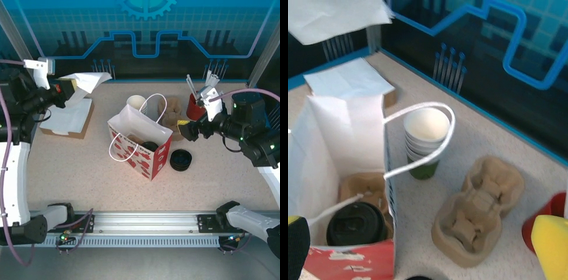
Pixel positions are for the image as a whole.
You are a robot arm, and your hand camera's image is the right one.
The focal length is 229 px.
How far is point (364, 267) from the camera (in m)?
0.304
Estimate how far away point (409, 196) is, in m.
0.524
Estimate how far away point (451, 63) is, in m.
0.737
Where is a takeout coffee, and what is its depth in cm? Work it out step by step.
Pixel: (357, 223)
Edge pixels: (327, 228), (384, 219)
Span in the image = √((384 − 327)² + (228 − 219)²) = 58 px
Actual span ≈ 8.5 cm
Depth = focal length × actual span ÷ span in the image = 229 × 8.5 ÷ 58 = 33.6 cm
